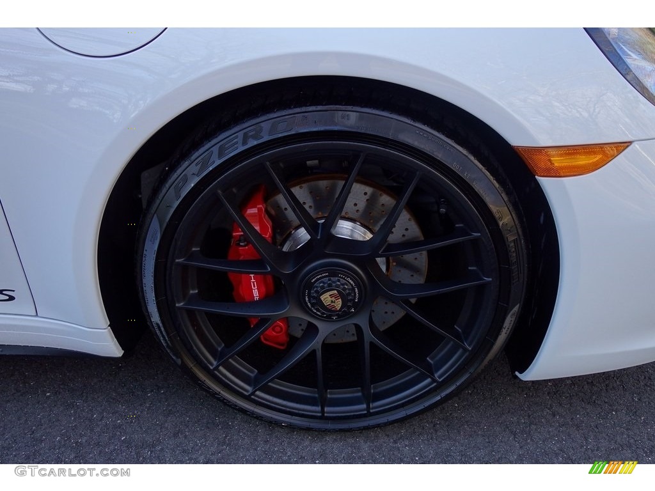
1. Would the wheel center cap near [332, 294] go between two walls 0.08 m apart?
nope
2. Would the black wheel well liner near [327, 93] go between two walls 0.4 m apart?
nope
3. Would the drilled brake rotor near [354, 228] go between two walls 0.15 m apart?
nope
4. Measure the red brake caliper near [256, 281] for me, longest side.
0.30 m
